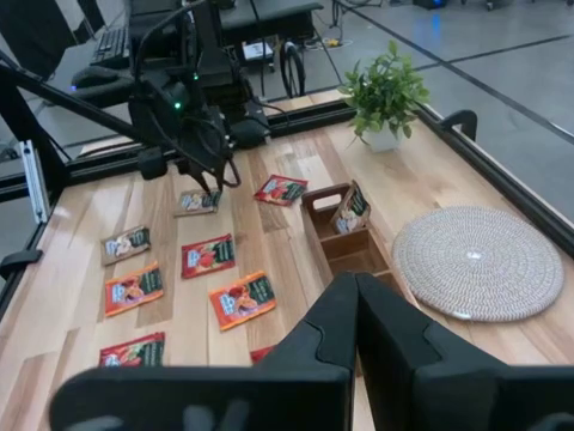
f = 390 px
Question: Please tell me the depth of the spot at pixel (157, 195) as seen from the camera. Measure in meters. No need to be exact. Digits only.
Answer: 0.71

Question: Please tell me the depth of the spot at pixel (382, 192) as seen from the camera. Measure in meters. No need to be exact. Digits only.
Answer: 0.61

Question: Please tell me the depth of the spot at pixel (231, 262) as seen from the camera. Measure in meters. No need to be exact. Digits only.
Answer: 0.54

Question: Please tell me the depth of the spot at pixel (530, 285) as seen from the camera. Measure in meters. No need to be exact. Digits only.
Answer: 0.42

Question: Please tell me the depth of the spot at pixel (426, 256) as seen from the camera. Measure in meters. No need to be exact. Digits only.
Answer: 0.48

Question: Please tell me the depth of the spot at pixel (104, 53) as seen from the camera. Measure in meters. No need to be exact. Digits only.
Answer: 1.19

